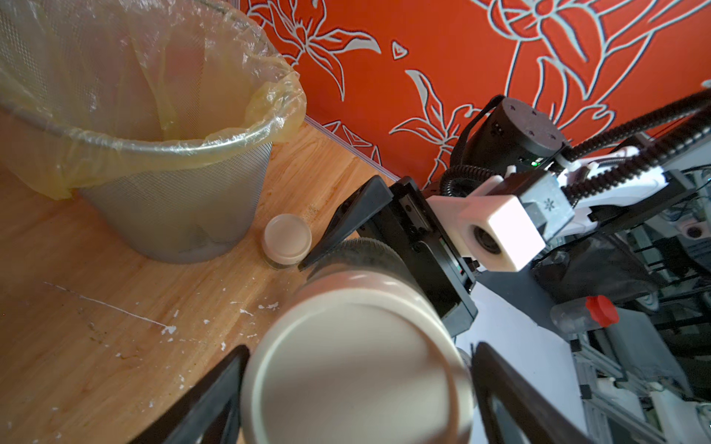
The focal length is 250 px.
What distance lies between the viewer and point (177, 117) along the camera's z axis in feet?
1.37

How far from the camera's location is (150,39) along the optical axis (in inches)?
12.76

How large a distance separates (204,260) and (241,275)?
2.60 inches

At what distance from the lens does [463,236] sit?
0.16 m

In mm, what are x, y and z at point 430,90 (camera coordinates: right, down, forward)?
(178, -294, 631)

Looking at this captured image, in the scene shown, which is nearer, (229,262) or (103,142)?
(103,142)

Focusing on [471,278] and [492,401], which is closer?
[492,401]

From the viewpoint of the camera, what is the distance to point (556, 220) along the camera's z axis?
0.13 meters

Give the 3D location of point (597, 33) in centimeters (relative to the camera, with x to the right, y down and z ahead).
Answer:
(44.0, -31.5, 45.9)

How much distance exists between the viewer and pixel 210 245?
41.2cm

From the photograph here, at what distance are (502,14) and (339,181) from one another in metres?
0.47

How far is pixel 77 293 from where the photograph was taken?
1.125 ft

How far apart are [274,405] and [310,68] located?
779 millimetres

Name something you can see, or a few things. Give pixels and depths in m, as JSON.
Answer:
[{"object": "lid", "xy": [358, 365], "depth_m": 0.083}]

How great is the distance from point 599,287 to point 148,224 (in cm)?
99.3

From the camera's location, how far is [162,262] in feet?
1.32

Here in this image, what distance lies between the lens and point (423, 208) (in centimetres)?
20.4

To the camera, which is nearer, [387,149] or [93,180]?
[93,180]
